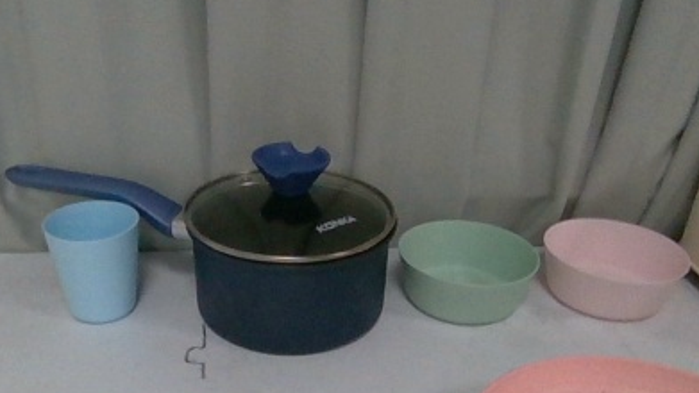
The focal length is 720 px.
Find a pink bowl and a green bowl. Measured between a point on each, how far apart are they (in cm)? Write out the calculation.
Pink bowl: at (617, 256), depth ≈ 66.0 cm
Green bowl: at (481, 259), depth ≈ 65.3 cm
Offset in the image plane ≈ 12.9 cm
Depth offset = 66.0 - 65.3 = 0.7 cm
Distance = √(offset in the image plane² + depth offset²) = √(12.9² + 0.7²) = 12.9 cm
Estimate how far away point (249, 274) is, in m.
0.52
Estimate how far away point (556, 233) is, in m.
0.65
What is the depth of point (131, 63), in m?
0.58
